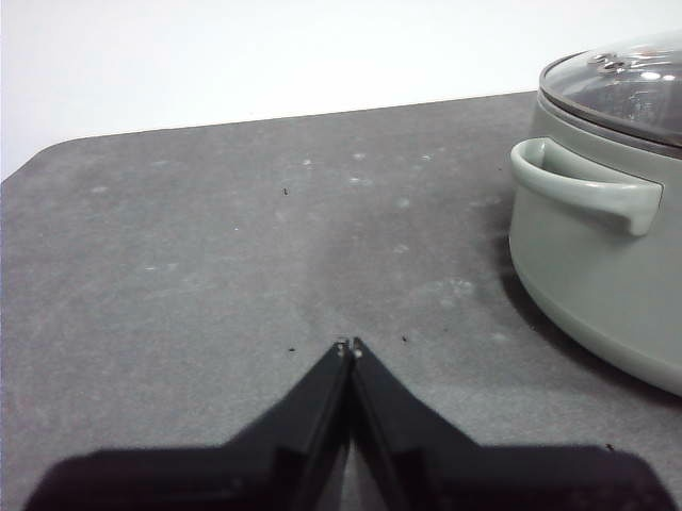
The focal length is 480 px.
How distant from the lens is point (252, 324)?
1.083ft

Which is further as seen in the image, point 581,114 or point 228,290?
point 228,290

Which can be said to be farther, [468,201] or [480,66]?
[480,66]

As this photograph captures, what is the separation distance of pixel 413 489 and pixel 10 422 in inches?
11.65

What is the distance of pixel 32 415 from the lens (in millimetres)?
274

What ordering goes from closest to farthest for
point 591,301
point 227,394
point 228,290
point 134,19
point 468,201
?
point 591,301 < point 227,394 < point 228,290 < point 468,201 < point 134,19

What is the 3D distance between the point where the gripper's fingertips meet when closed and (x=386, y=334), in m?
0.184

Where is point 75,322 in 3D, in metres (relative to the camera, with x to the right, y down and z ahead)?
(-0.194, 0.047, 0.344)

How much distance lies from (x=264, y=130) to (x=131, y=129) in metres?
0.205

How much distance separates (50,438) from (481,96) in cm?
72.1

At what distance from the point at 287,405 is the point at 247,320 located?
248 mm

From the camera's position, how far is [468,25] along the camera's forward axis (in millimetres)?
718

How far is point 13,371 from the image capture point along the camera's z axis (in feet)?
1.001

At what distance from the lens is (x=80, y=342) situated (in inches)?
12.75

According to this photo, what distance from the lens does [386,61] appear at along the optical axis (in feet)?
2.396

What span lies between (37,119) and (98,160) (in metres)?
0.155

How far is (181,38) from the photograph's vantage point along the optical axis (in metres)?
0.674

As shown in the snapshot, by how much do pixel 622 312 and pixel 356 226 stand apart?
0.244 m

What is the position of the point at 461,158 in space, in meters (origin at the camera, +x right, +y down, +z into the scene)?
(0.130, -0.114, 0.559)

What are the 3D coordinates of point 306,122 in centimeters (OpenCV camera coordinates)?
(-6.3, -19.7, 71.3)

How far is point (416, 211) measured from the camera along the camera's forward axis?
1.493 ft

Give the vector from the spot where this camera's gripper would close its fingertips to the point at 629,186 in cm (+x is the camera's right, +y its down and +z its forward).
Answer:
(11.7, -5.6, 7.1)

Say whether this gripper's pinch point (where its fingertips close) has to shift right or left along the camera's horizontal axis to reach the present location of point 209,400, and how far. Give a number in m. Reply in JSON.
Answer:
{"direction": "left", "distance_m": 0.079}

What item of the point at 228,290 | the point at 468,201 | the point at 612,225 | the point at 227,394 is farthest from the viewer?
the point at 468,201

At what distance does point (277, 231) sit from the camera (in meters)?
0.439

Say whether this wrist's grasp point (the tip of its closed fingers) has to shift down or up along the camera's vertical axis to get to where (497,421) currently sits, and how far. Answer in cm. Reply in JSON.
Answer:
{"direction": "down", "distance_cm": 5.9}

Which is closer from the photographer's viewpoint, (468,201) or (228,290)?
(228,290)
